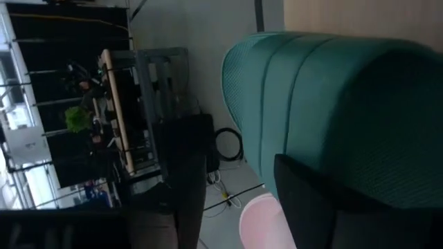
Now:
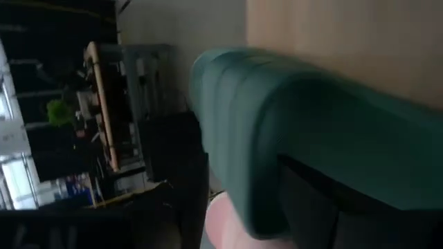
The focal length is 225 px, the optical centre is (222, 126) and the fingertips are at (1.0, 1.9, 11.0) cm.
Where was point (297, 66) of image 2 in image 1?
[370, 38]
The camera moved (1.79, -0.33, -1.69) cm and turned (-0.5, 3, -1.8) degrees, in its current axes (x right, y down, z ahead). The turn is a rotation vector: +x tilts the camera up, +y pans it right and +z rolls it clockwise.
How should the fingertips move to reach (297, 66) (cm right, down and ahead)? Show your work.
Same point in image 1: (370, 38)
Lens distortion: small
With the camera's turn undone = (370, 38) rotated by (0.5, -3, 1.8) degrees = (357, 43)
Disparity in x = 357 - 297 = 60 px
Pixels from centre = 357 - 222 = 135 px
Depth = (focal length * move right - pixels from centre * move ahead) / disparity = (225 * 1.79 - 135 * (-1.69)) / 60 = (402.75 - (-228.15)) / 60 = 630.9 / 60 = 10.5 cm
Right of the camera = (x - centre x) * depth / focal length = (297 - 222) * 10.5 / 225 = 3.5 cm
Down from the camera = (y - centre y) * depth / focal length = (66 - 126) * 10.5 / 225 = -2.8 cm
Offset = (right, down, depth) - fingertips = (3.5, -2.8, 10.5) - (1.0, 1.9, 11.0) = (2.5, -4.7, -0.5) cm
Would the fingertips close on that exact spot? no
